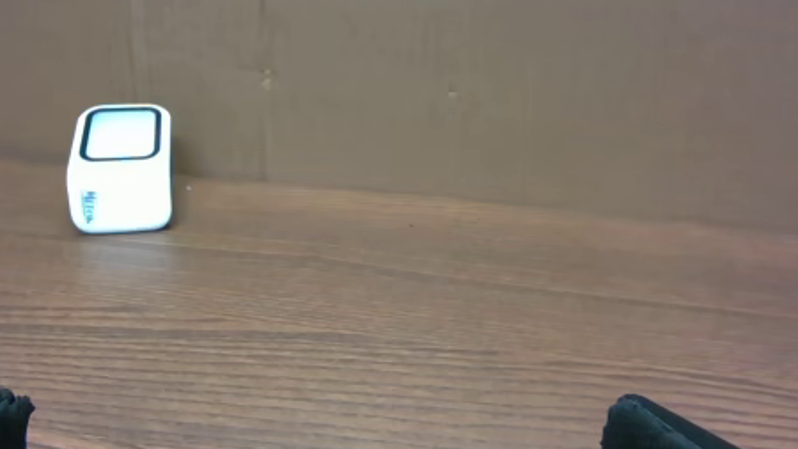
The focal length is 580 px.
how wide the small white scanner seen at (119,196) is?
Around 88 mm.

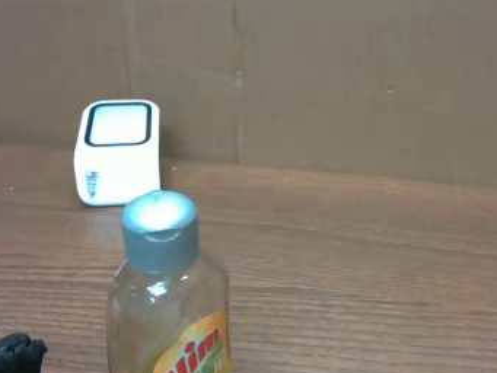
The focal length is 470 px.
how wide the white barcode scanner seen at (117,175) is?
Around 88 mm.

